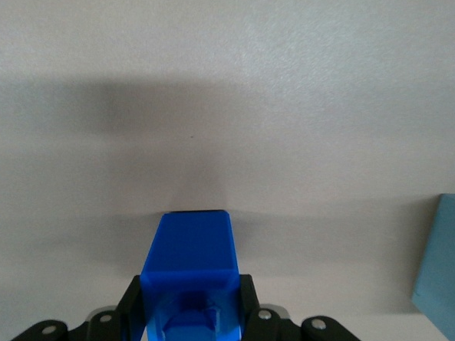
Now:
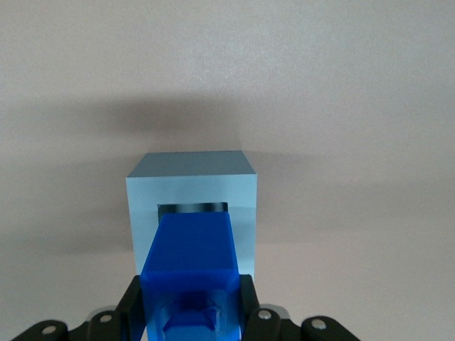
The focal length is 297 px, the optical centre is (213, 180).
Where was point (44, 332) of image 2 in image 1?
on the gripper
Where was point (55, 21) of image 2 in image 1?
[381, 10]
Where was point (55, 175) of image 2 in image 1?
[313, 216]
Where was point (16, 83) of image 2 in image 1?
[300, 92]
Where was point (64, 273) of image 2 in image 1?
hidden
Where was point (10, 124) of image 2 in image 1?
[274, 147]
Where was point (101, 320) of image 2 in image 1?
on the gripper
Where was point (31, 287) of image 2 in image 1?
out of view
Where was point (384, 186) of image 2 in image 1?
out of view
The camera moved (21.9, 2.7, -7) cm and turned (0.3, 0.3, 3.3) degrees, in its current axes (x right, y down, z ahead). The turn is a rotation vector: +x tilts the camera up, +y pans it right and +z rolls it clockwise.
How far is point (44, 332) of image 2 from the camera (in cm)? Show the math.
Same point in image 1: it moves with the camera, so can't triangulate
Estimated depth: about 9.6 cm
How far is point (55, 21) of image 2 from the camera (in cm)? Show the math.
Same point in image 1: (381, 10)
Lens distortion: small
With the camera's turn undone = (381, 10) rotated by (-0.3, -0.3, -3.3) degrees = (368, 3)
Disparity in x = 368 - 55 = 313 px
Pixels from centre = 368 - 213 = 155 px
Depth = (focal length * move right - pixels from centre * move ahead) / disparity = (297 * 21.9 - 155 * (-7)) / 313 = (6504.3 - (-1085)) / 313 = 7589.3 / 313 = 24.2 cm
